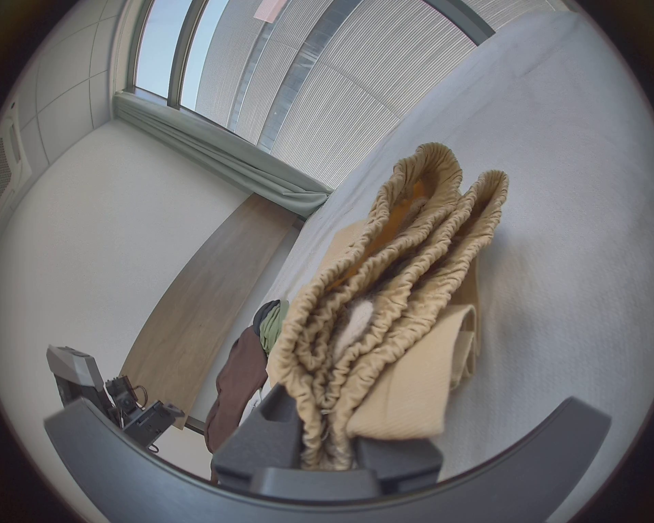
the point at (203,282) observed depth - 824 mm
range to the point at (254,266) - 1015 mm
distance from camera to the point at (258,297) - 948 mm
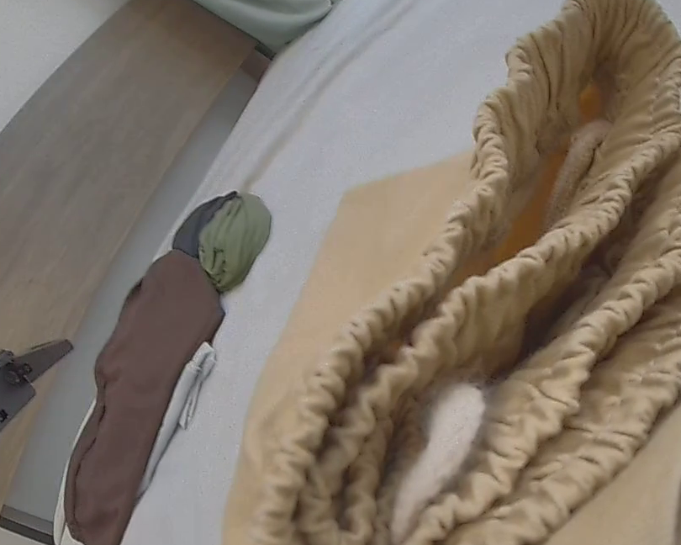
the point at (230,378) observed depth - 369 mm
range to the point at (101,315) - 914 mm
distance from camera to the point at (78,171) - 945 mm
